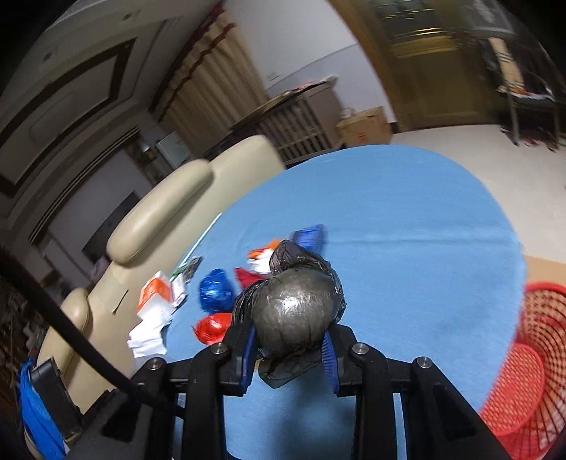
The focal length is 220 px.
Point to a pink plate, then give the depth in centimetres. I'd need a view that shows the pink plate, and this one doesn't.
